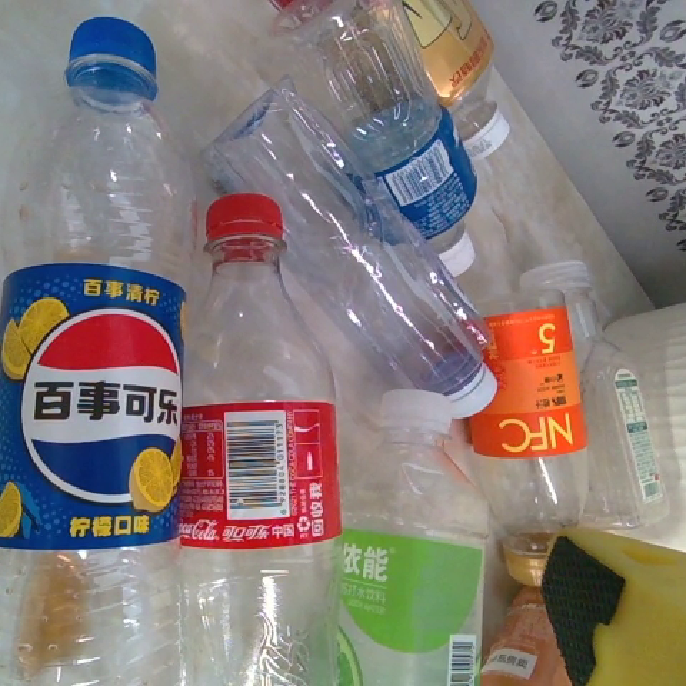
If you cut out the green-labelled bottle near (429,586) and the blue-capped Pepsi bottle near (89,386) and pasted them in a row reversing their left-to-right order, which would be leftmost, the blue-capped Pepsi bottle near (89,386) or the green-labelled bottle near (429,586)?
The green-labelled bottle
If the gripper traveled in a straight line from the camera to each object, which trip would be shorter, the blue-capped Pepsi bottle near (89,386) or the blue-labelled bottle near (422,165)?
The blue-capped Pepsi bottle
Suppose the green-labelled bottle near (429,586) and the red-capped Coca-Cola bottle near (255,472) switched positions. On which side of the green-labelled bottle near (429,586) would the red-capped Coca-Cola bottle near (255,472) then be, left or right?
Right
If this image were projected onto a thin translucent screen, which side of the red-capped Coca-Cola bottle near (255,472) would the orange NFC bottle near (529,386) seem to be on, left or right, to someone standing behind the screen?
Left
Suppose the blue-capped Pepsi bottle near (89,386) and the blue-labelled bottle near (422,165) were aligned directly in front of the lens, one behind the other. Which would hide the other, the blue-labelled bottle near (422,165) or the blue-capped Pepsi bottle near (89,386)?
The blue-capped Pepsi bottle
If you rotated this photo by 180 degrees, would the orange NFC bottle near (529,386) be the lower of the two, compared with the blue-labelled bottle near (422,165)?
No
